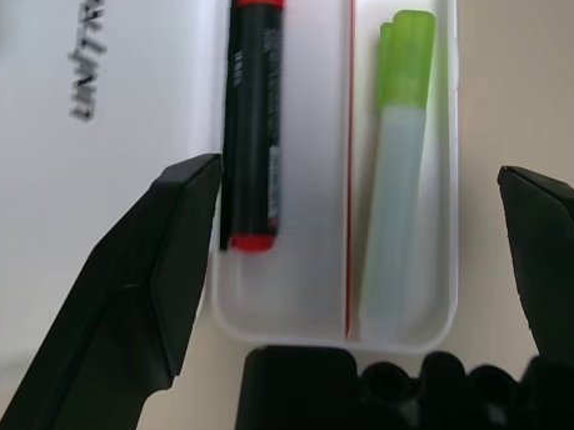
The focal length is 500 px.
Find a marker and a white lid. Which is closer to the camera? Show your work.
Marker: at (256, 60), depth ≈ 18.2 cm
White lid: at (31, 181), depth ≈ 13.5 cm
Comparison: 13.5 < 18.2
Closer to the camera: white lid
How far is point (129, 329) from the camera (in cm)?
7.8
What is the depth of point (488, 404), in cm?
6.0
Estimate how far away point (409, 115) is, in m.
0.165
